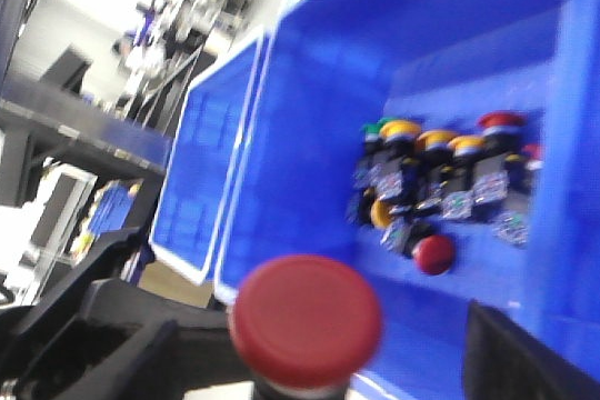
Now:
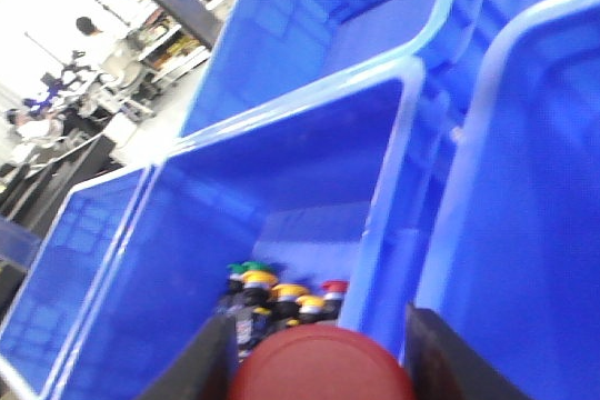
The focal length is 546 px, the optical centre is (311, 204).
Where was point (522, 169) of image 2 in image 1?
out of view
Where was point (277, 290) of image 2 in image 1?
[423, 139]
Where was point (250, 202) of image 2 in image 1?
[375, 57]
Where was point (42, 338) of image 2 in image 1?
[191, 229]
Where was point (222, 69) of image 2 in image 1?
out of view
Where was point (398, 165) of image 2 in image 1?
out of view
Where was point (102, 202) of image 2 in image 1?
[220, 94]
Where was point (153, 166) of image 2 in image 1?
[266, 34]
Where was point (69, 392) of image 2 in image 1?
[230, 261]
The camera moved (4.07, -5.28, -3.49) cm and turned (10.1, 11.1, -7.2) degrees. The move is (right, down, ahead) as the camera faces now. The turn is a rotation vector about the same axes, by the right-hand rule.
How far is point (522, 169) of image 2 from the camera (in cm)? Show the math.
Same point in image 1: out of view, so can't triangulate
Depth by eye ≈ 29.1 cm
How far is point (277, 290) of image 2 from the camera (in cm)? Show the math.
Same point in image 1: (423, 139)
Lens distortion: small
Corrected for the turn = (423, 139) rotated by (-10.1, -11.1, 7.2) degrees = (317, 244)
Shift in y = 244 − 290 = -46 px
Pixels from centre = 244 − 204 = 40 px
Depth = (focal length × move down − pixels from centre × move ahead) ÷ shift = (546 × (-5.28) − 40 × (-3.49)) ÷ (-46) = (-2882.88 − (-139.6)) ÷ (-46) = -2743.28 ÷ (-46) = 59.6 cm
